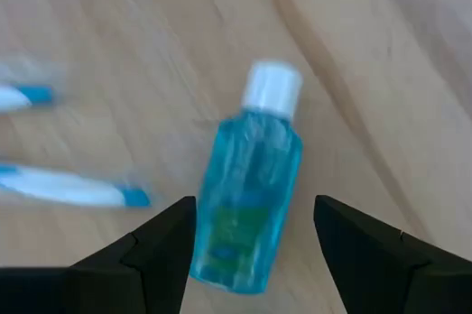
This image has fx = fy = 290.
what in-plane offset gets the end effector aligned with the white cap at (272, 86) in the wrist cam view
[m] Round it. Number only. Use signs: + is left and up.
[-0.01, +0.04]

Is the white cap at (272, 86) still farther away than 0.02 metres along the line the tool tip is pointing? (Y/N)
Y

